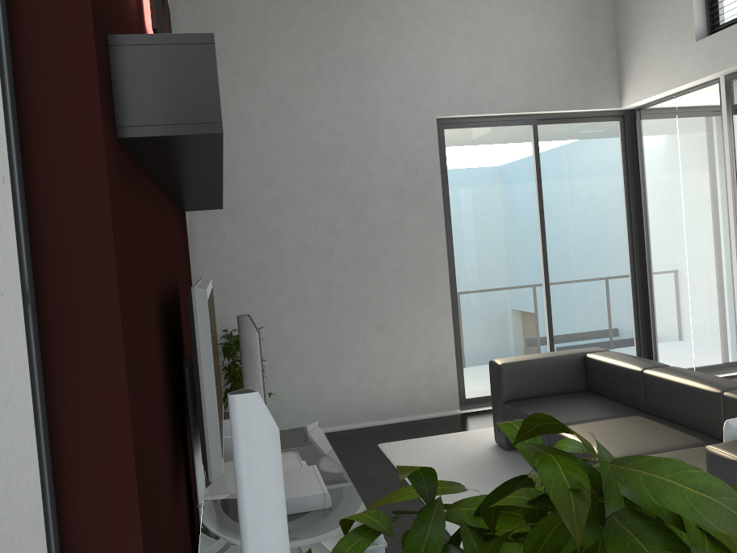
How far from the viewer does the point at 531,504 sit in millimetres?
367

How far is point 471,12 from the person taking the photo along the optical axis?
6.45 metres

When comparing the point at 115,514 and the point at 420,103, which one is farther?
the point at 420,103

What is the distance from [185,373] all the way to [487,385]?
3.83 meters

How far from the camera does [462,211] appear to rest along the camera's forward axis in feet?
21.6

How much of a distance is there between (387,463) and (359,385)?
1192 millimetres

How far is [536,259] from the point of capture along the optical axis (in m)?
6.75

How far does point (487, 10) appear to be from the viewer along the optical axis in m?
6.48

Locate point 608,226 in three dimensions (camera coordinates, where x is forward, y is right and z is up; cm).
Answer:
(692, 234, 49)

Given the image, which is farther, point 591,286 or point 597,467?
point 591,286

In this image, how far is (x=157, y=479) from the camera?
2363mm

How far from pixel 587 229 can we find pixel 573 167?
0.61 meters

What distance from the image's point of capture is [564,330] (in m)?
6.86

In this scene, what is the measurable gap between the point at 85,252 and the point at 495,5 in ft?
18.3

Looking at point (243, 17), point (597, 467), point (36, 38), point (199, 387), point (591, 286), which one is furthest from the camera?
point (591, 286)

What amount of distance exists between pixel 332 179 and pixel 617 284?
298 centimetres

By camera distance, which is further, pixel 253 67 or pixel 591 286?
pixel 591 286

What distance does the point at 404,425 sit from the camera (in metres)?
6.30

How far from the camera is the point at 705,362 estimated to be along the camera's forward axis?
6.18 metres

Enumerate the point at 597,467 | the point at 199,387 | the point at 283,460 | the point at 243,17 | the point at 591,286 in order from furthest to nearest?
the point at 591,286 > the point at 243,17 > the point at 283,460 > the point at 199,387 > the point at 597,467

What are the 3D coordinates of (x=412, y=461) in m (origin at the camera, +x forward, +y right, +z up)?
(5.22, 0.32, -1.34)

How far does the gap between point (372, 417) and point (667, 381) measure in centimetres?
279

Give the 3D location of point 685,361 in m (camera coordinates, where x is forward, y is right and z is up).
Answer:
(6.44, 2.87, -0.77)
